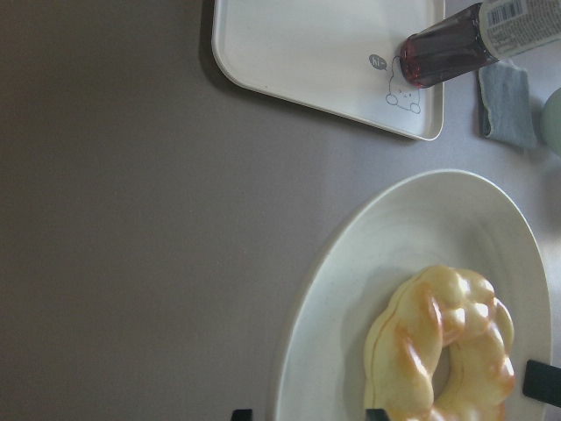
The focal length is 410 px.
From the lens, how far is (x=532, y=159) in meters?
0.65

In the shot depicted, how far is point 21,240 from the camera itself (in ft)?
0.88

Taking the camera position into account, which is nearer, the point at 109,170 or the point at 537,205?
the point at 109,170

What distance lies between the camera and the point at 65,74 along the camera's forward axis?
0.947ft

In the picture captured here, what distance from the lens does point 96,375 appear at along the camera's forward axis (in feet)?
0.95

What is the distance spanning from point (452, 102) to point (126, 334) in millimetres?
482

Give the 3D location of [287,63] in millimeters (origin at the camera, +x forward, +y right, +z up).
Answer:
(393, 7, 144)

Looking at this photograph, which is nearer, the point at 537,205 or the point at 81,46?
the point at 81,46

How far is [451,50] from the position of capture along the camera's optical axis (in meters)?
0.44

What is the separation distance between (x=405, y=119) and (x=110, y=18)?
330 millimetres

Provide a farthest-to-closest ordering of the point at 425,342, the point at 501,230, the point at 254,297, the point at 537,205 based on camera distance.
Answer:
the point at 537,205, the point at 254,297, the point at 501,230, the point at 425,342

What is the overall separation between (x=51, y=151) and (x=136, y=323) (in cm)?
13.7

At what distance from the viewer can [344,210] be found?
0.43 m

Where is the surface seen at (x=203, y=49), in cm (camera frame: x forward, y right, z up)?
(34.9, -6.6, 14.0)

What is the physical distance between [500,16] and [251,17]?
24.1 centimetres

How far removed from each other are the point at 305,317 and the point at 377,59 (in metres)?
0.38

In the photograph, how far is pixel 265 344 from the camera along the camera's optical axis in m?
0.37

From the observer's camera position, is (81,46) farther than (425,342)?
Yes

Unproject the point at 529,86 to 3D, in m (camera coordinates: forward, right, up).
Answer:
(0.665, 0.408, 0.207)

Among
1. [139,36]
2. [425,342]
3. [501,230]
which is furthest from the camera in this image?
[139,36]

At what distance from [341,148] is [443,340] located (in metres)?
0.27

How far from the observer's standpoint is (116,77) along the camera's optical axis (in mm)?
308

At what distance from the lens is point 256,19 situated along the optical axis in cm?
37.6
